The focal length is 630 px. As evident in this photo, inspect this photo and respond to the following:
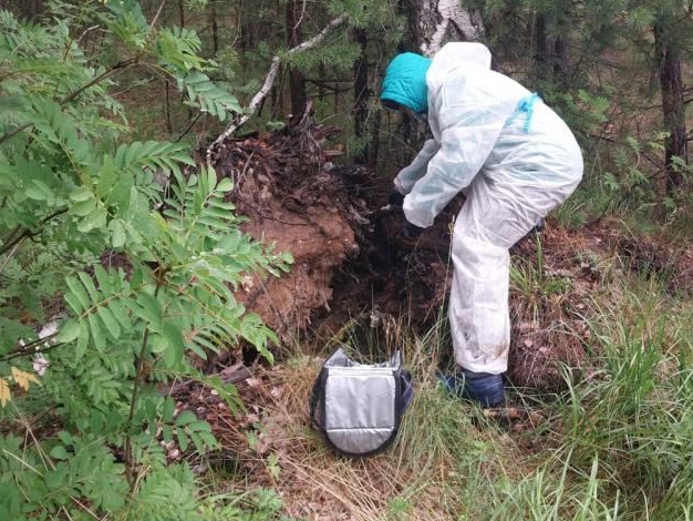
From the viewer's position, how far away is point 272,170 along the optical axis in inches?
153

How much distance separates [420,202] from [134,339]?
6.64 feet

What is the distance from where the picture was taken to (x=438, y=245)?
391 centimetres

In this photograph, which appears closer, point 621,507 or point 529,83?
point 621,507

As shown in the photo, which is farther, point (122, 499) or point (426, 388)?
point (426, 388)

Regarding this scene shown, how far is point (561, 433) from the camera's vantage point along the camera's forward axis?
3.01m

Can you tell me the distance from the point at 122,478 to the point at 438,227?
8.29 feet

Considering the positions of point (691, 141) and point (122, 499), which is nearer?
point (122, 499)

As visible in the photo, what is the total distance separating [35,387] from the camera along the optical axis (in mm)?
1971

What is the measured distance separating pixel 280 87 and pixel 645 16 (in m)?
2.57

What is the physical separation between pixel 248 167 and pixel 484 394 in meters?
1.87

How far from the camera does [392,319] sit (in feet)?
12.1

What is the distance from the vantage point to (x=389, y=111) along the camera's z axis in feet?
15.1

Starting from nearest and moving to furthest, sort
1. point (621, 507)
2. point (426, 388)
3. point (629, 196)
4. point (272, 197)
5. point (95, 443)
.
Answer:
point (95, 443) → point (621, 507) → point (426, 388) → point (272, 197) → point (629, 196)

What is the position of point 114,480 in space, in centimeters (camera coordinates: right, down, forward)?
(-63, 60, 175)

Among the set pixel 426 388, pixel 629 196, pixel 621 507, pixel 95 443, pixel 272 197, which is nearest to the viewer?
pixel 95 443

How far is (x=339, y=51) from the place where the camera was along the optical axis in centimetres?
394

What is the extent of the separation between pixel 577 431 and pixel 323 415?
117 cm

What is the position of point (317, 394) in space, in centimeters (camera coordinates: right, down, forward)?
(-14, 62, 295)

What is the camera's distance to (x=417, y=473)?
2857 mm

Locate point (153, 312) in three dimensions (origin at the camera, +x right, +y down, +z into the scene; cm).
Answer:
(-41, 11, 137)

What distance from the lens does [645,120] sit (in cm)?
513

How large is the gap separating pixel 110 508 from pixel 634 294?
2.99 m
